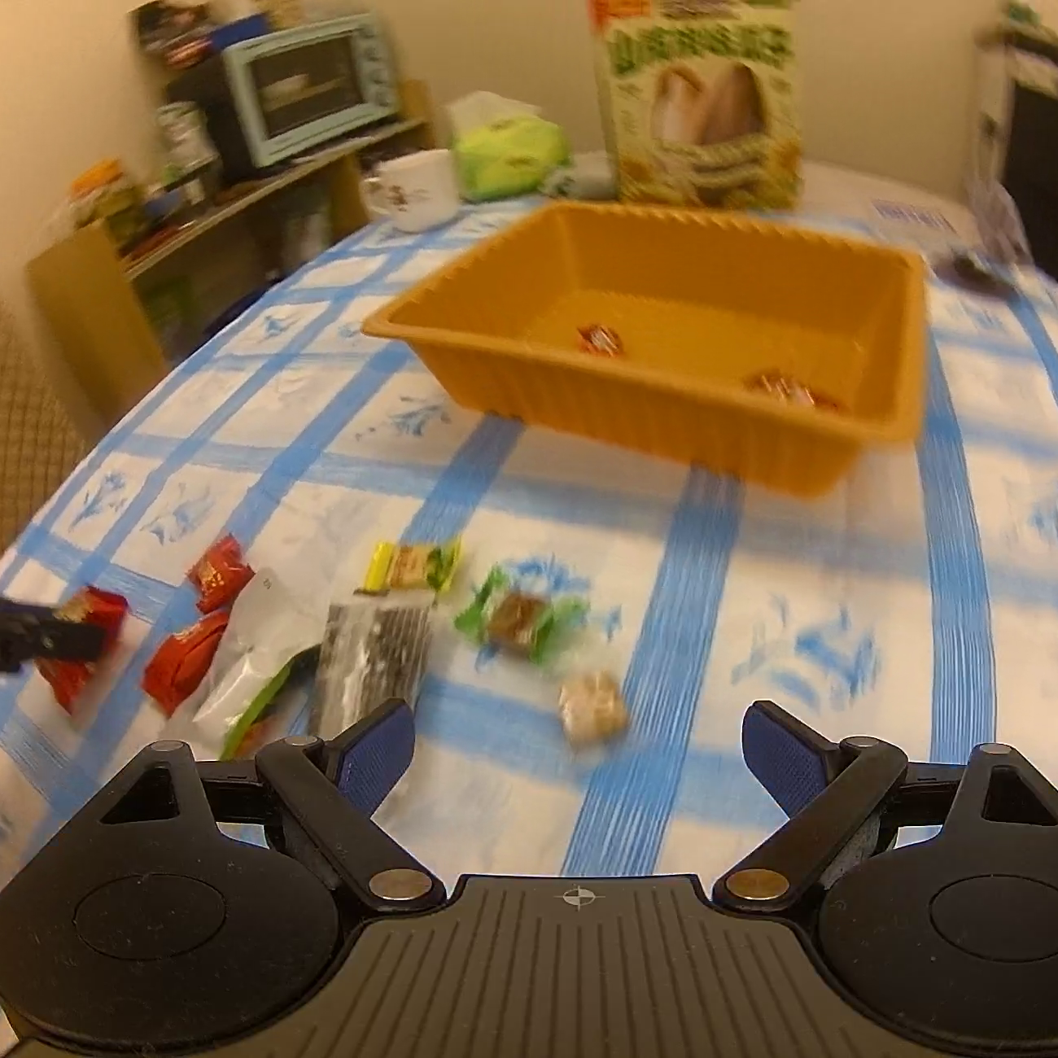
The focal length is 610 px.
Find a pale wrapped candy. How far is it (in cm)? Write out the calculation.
Location: (592, 706)
Opposite edges: (583, 671), (600, 744)
Span in pixels = √((600 − 583)² + (744 − 671)²) = 75 px
True span ≈ 2.7 cm
Distance = focal length × true span ÷ span in pixels = 610 × 2.7 ÷ 75 = 22.0 cm
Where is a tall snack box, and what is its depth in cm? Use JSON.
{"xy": [702, 107], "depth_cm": 44.4}
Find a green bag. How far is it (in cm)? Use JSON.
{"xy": [509, 155], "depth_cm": 60.6}
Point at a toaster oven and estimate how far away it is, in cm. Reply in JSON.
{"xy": [310, 85], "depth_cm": 92.0}
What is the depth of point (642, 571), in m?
0.25
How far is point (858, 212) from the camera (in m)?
0.54
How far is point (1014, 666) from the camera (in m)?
0.20
